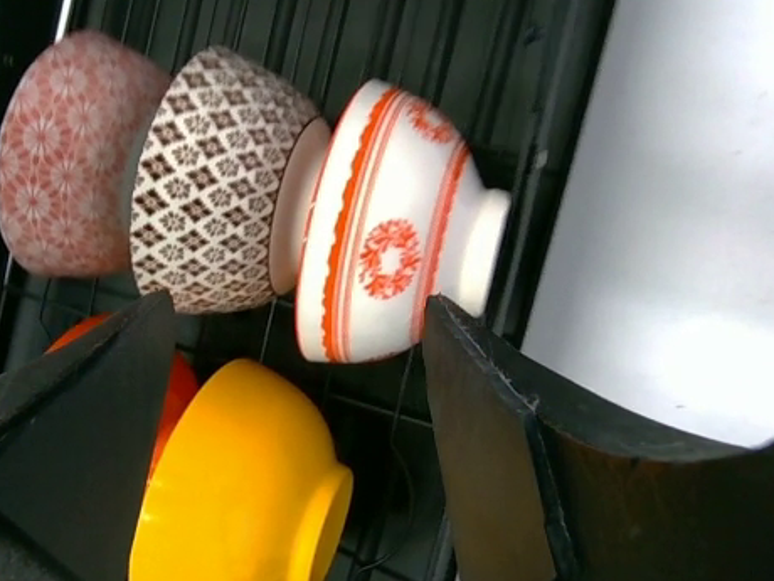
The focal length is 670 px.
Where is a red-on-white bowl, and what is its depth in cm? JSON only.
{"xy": [402, 229], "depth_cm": 21.7}
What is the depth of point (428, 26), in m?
0.330
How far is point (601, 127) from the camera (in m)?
0.327
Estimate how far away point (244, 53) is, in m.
0.369
